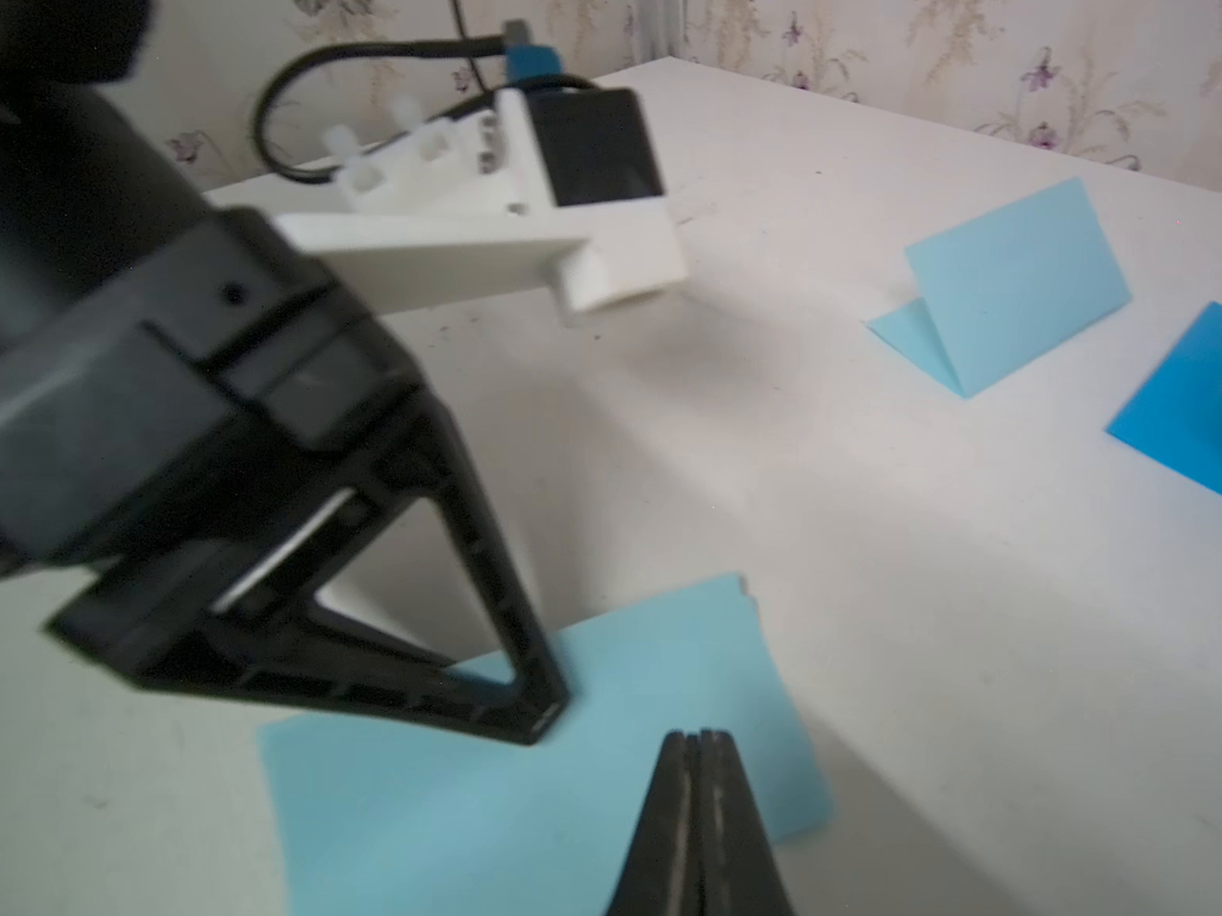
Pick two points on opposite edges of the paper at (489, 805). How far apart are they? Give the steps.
Real size ≈ 12.3 cm
Opposite edges: (286, 873), (792, 706)
Size in the image = √((792 - 286)² + (873 - 706)²) = 533 px
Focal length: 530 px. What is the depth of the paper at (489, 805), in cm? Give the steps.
Distance = focal length × real size / size in the image = 530 × 12.3 / 533 = 12.2 cm
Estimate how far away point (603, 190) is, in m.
0.12
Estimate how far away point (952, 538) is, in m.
0.17
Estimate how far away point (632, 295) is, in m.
0.13
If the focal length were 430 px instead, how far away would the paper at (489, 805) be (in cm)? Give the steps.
Distance = focal length × real size / size in the image = 430 × 12.3 / 533 = 9.9 cm
